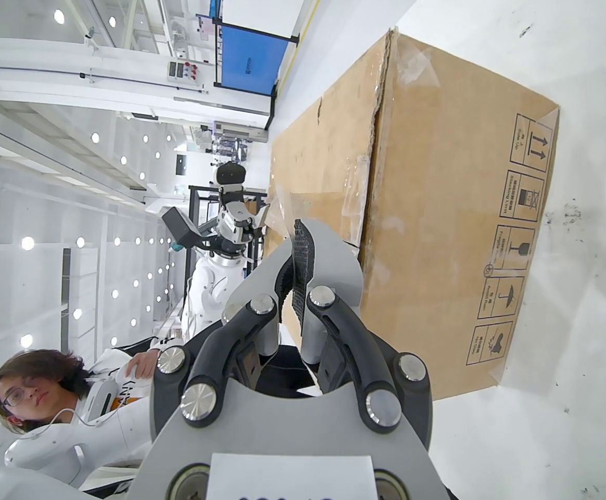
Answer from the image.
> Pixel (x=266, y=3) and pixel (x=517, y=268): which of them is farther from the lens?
I think pixel (x=266, y=3).
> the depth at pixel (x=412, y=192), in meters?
Estimated at 0.148 m.
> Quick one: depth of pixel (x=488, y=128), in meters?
About 0.152 m.
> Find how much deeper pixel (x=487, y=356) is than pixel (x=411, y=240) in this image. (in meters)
That's about 0.048 m.
